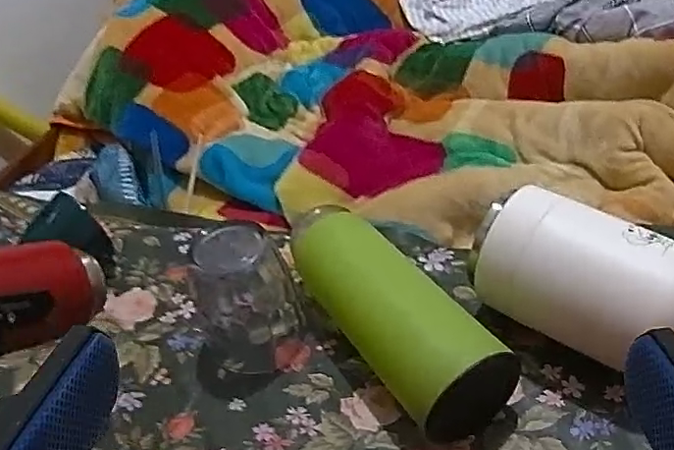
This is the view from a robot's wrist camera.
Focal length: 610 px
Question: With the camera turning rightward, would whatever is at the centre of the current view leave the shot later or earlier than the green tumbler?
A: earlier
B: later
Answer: A

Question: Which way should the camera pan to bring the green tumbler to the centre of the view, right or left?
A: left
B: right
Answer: B

